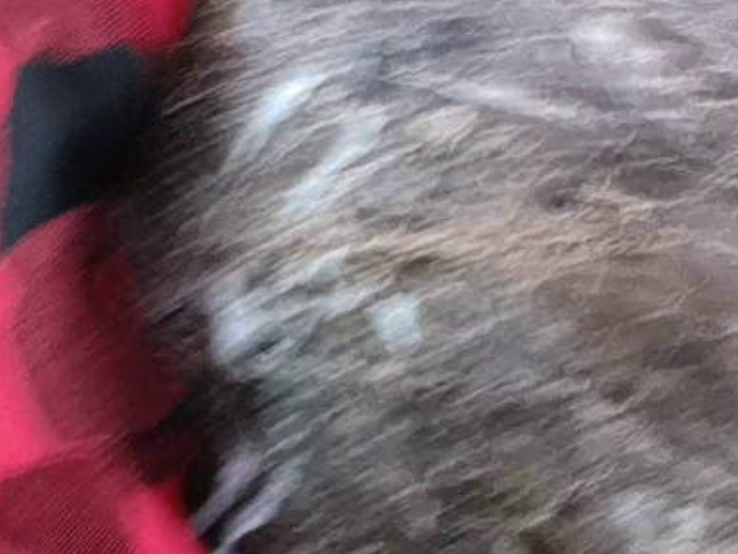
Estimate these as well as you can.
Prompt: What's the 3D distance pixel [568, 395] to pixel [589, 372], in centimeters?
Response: 0.5

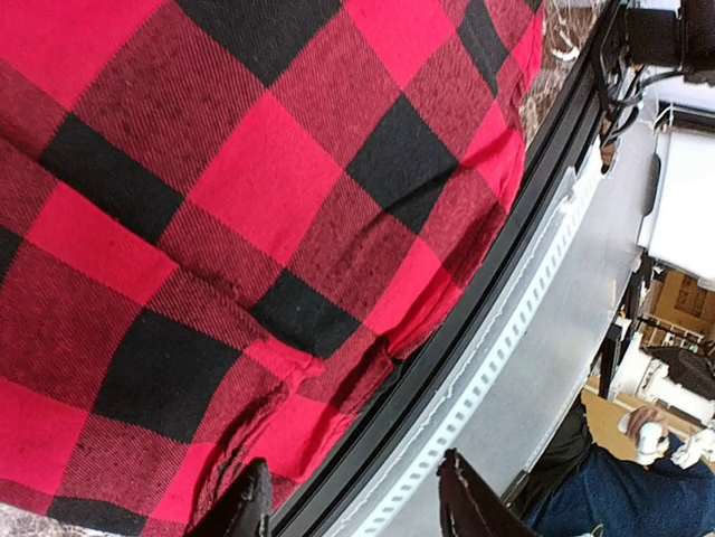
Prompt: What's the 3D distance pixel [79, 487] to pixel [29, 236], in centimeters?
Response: 8.5

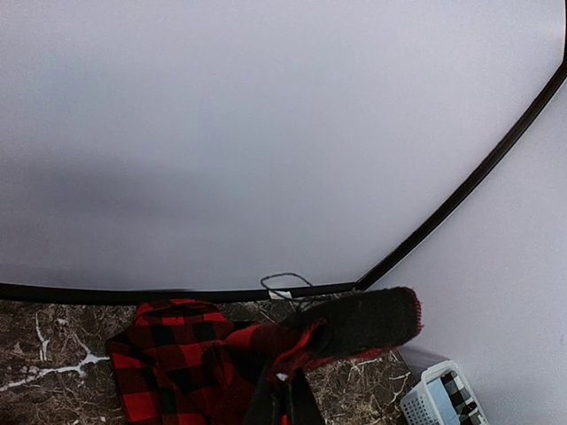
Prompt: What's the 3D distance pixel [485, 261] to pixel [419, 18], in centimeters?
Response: 66.6

